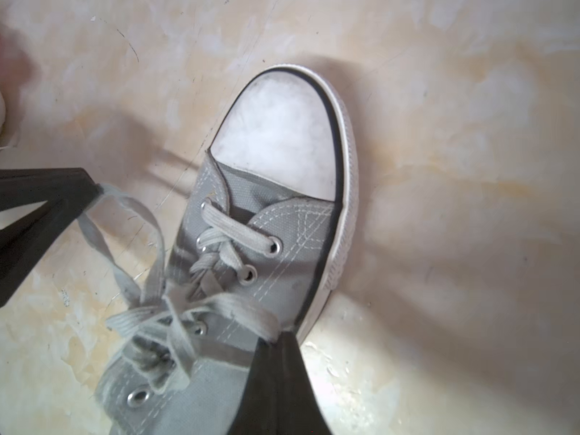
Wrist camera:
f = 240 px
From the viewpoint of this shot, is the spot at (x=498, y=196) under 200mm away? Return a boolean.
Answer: True
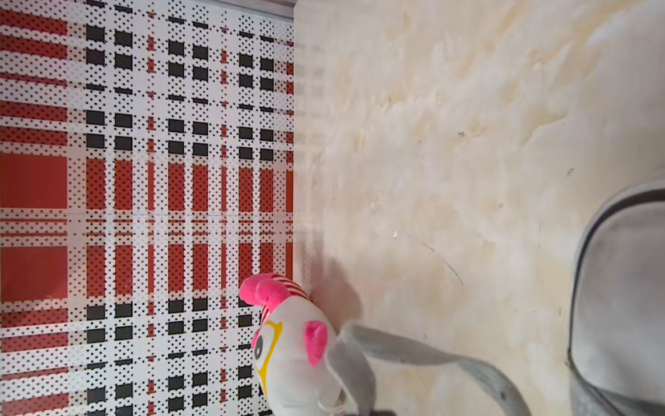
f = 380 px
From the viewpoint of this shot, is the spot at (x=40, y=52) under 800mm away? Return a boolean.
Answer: True
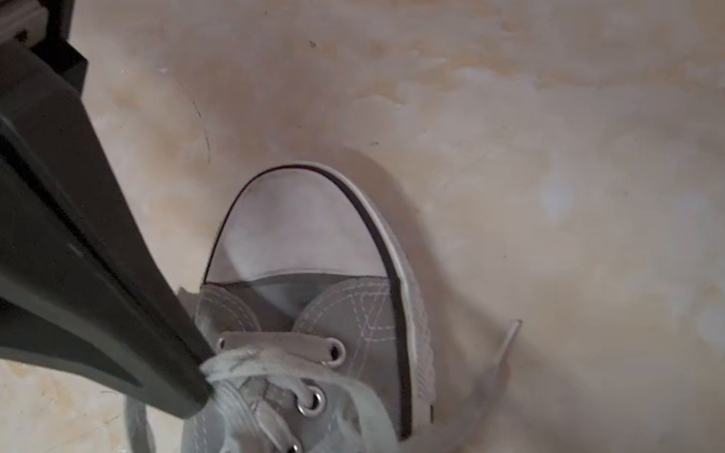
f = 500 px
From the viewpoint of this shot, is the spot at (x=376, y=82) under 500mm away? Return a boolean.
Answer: True
